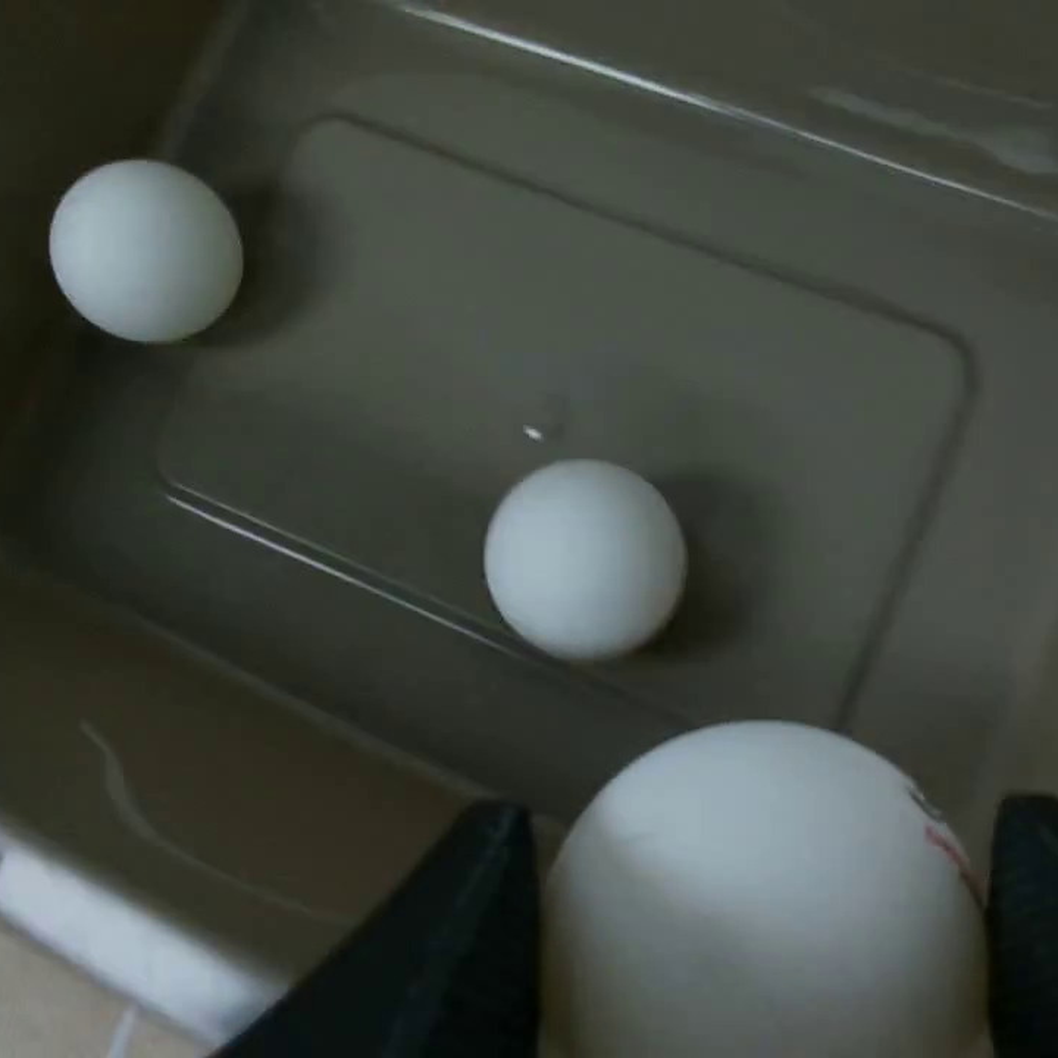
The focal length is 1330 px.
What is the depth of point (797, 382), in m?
0.291
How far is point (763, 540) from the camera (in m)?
0.285
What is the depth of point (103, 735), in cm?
24.2
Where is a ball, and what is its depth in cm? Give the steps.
Pixel: (141, 232)
Opposite edges: (106, 331), (185, 172)
Apparent size = sqrt((185 - 106)^2 + (331 - 172)^2) = 178 px
Actual size: about 3.9 cm
Distance from the camera = focal length * actual size / apparent size = 1330 * 3.9 / 178 = 29.1 cm
